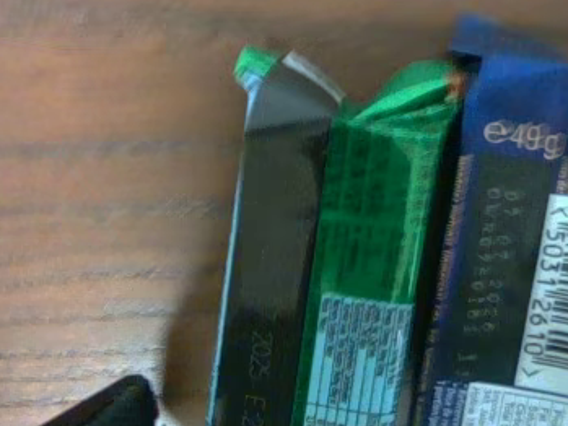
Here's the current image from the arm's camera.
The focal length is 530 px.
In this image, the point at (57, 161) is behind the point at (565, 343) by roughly thirty-eight millimetres.
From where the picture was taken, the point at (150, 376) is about one hundred three millimetres away.
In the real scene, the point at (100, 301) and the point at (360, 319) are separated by fifty-five millimetres, point to point.
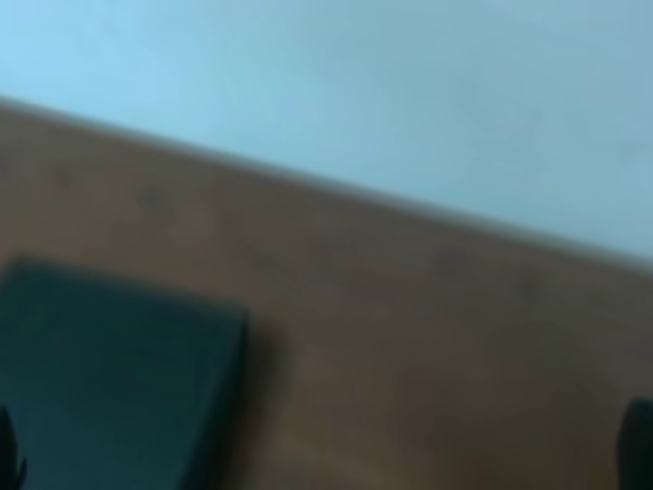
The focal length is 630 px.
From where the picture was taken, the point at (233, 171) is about seven hundred twenty-nine millimetres away.
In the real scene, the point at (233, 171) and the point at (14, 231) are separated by two hundred forty-four millimetres, point to point.
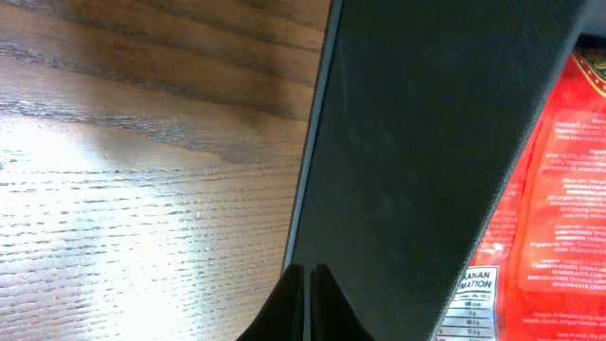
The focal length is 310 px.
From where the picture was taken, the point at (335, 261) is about one hundred seventeen millimetres away.
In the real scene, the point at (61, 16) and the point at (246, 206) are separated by eighty-nine millimetres, point to point.
